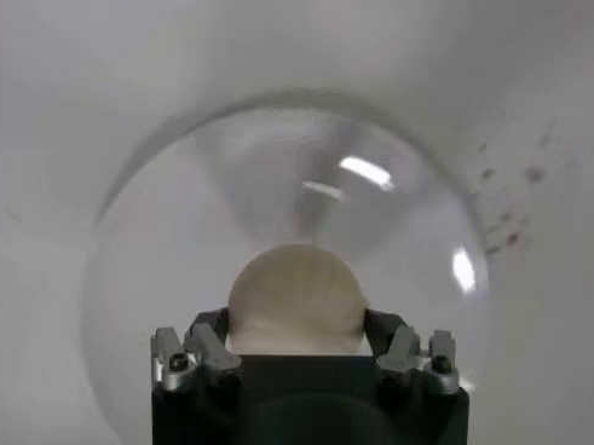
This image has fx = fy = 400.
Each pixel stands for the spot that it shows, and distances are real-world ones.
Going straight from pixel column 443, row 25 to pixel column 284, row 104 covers 6.3 inches.
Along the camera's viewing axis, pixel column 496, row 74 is 14.8 inches out.
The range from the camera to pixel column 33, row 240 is 13.1 inches.
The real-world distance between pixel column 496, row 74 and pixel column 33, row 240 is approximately 17.5 inches.
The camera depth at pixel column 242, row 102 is 13.5 inches.
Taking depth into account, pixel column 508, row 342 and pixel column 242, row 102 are 14.0 inches apart.
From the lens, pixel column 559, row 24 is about 15.0 inches away.
